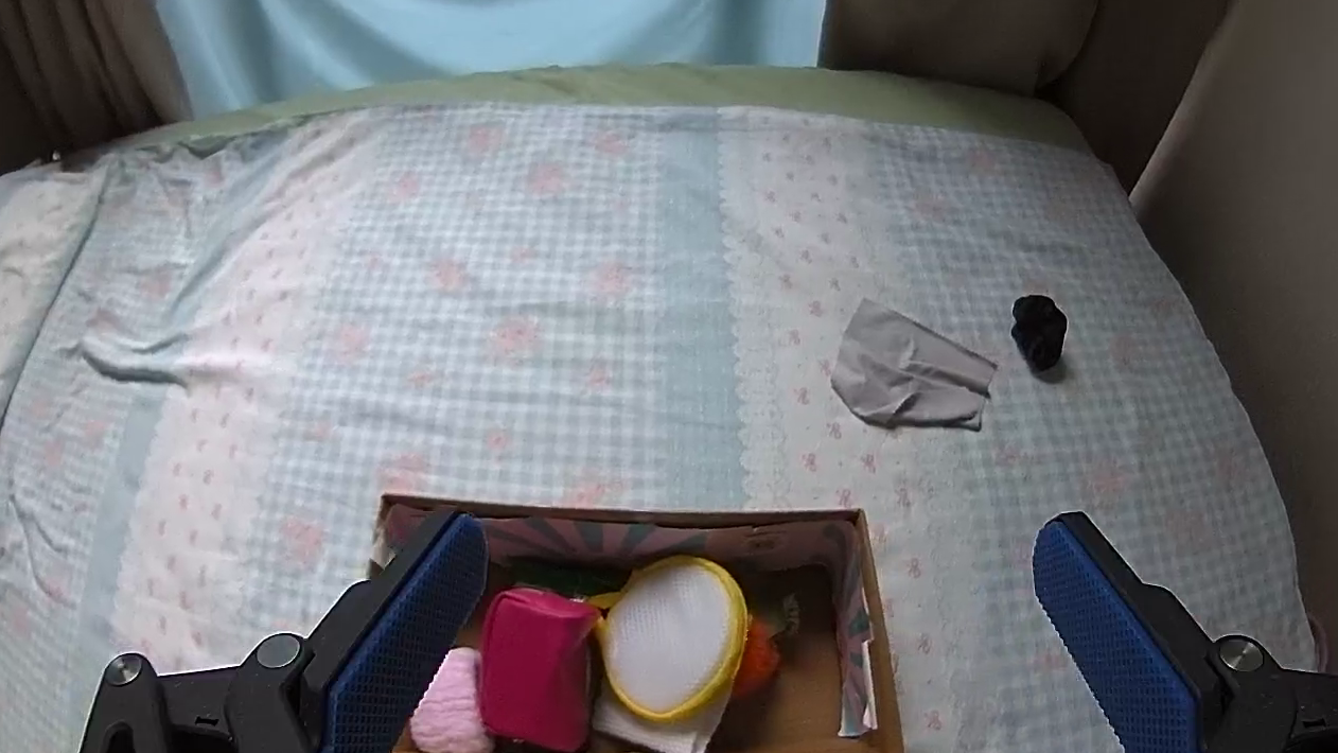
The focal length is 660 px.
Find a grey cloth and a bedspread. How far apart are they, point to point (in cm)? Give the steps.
Grey cloth: pixel (900, 371), depth ≈ 57.4 cm
Bedspread: pixel (600, 309), depth ≈ 58.6 cm
Gap across the image ≈ 27.7 cm
Depth gap = 58.6 - 57.4 = 1.2 cm
Distance = sqrt(gap across the image^2 + depth gap^2) = sqrt(27.7^2 + 1.2^2) = 27.7 cm
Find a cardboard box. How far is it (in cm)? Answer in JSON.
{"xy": [824, 725], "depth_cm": 38.9}
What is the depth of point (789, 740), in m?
0.378
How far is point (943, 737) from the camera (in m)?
0.390
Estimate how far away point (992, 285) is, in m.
0.649
